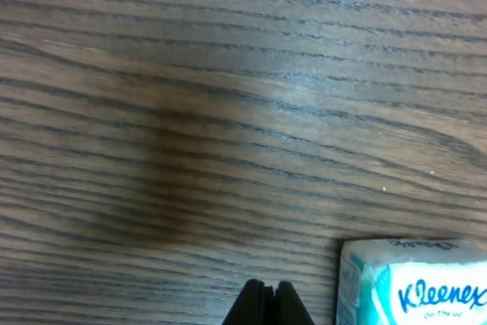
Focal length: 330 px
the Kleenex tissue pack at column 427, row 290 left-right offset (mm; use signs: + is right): 49
